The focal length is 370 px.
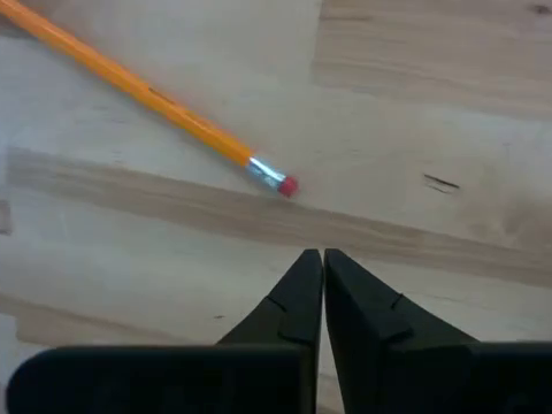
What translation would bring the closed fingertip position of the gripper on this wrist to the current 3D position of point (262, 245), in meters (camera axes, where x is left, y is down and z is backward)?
(0.021, -0.003, -0.042)

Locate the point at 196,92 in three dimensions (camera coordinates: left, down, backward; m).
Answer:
(0.030, -0.043, -0.142)

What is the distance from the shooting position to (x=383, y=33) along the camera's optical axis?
0.121 metres

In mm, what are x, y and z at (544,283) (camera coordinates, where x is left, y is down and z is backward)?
(-96, 27, -127)

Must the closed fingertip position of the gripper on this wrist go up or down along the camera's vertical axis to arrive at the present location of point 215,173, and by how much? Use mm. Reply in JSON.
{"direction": "up", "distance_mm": 32}

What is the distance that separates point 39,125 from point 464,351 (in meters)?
0.179

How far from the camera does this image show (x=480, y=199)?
4.97 inches

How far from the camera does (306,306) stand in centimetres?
7.0

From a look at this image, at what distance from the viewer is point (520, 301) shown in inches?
5.16

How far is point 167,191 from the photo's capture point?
0.508 feet

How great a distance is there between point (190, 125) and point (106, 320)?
103 millimetres

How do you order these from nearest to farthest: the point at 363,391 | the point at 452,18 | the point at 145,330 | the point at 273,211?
1. the point at 363,391
2. the point at 452,18
3. the point at 273,211
4. the point at 145,330

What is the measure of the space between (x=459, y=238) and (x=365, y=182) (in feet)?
0.130

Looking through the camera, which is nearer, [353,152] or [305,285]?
[305,285]

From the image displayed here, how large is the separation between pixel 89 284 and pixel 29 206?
44mm

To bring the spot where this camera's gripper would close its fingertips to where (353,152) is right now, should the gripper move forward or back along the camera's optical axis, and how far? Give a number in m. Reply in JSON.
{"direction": "forward", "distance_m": 0.025}

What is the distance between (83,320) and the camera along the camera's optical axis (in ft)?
0.599

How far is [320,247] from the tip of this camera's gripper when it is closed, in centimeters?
3.6

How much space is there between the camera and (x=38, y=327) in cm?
19.0

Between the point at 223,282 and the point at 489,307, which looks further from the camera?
the point at 223,282

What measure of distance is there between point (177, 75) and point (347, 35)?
0.064 meters

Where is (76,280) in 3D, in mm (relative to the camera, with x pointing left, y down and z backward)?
(92, 34, -177)

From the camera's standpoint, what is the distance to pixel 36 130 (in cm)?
16.3

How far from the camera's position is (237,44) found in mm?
134

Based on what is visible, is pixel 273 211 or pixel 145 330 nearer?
pixel 273 211

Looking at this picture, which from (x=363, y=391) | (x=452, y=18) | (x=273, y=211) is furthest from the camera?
(x=273, y=211)

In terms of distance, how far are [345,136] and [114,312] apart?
132 mm
